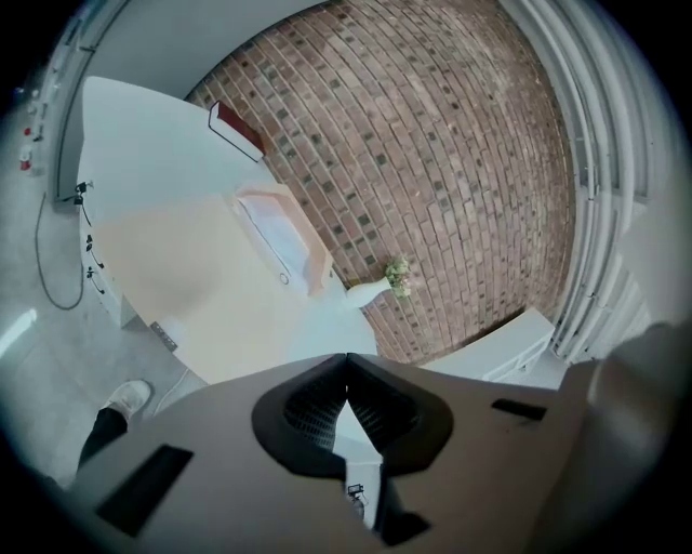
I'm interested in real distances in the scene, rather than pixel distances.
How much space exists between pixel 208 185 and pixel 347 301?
73.3cm

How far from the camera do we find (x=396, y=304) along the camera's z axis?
3.292ft

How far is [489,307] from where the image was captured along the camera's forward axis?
103.9 centimetres

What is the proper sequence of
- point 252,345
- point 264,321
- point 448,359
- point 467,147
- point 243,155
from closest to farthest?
point 252,345
point 264,321
point 243,155
point 467,147
point 448,359

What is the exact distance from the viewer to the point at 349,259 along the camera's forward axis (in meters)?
0.86

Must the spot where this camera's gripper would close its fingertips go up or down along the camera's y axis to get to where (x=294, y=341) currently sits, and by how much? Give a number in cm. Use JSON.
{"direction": "down", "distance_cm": 10.1}

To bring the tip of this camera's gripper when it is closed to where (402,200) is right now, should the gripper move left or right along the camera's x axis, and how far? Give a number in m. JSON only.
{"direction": "right", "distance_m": 0.264}

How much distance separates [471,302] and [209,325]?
4.546 feet

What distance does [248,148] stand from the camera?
472mm

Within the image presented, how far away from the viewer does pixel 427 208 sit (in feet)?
2.38

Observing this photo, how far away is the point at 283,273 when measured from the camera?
0.44 m

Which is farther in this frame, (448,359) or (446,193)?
(448,359)

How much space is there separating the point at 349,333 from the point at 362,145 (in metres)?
0.83

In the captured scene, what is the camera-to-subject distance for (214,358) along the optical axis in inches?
7.41

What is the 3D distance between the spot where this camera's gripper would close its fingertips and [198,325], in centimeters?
23.8

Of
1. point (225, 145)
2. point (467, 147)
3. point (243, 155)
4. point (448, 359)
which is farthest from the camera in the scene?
point (448, 359)

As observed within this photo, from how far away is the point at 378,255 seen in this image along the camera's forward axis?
84.7cm

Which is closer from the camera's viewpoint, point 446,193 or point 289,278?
point 289,278

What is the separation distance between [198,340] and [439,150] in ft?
3.37

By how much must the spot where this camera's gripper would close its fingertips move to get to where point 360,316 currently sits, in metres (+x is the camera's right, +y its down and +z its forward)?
(0.080, 0.178, 0.825)

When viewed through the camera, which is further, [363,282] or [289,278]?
[363,282]

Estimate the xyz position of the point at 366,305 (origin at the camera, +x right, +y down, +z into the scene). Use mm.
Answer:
(128, 180, 1006)

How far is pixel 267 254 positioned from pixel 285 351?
0.24m

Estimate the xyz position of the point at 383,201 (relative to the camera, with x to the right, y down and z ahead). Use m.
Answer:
(0.177, -0.351, 0.717)

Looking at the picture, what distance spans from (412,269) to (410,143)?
2.101 ft

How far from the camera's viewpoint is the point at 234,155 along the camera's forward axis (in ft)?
1.38

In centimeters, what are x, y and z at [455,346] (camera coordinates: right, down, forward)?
(99.2, 63.1, 124.7)
